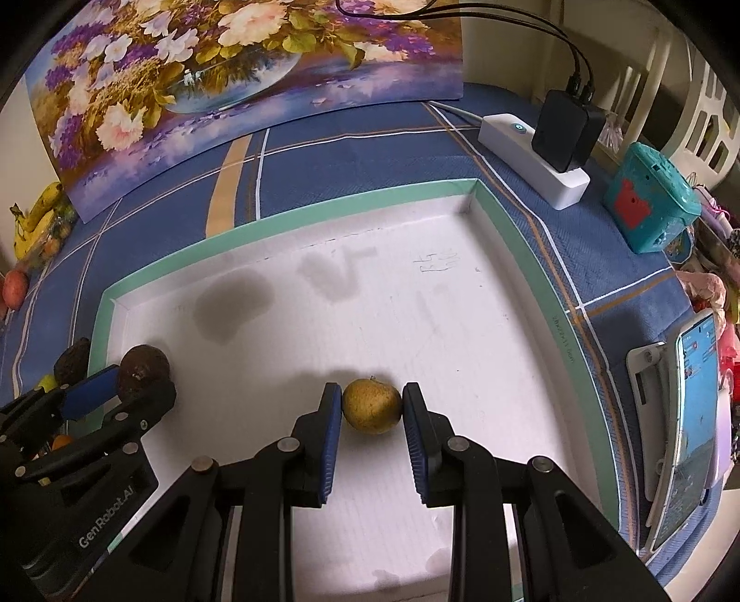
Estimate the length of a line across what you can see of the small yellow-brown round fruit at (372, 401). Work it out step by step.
Real span ≈ 2.4 cm
Opposite edges: (372, 378), (372, 434)
Span in pixels = 434 - 378 = 56 px
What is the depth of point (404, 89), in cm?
26.0
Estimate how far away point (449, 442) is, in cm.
7.7
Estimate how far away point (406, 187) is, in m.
0.16
